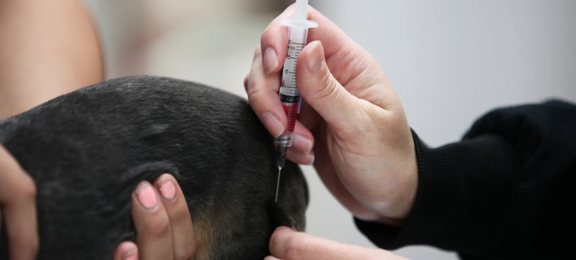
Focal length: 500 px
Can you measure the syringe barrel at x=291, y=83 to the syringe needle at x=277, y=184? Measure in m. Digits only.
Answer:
0.057
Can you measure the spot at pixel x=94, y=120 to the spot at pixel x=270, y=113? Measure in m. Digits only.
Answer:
0.088
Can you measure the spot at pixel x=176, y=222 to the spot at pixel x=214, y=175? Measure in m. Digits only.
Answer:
0.030
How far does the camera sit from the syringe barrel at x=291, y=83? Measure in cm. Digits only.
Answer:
26.8
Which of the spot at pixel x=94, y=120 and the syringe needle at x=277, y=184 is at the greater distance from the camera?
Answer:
syringe needle at x=277, y=184
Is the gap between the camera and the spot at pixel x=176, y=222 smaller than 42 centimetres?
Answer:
Yes
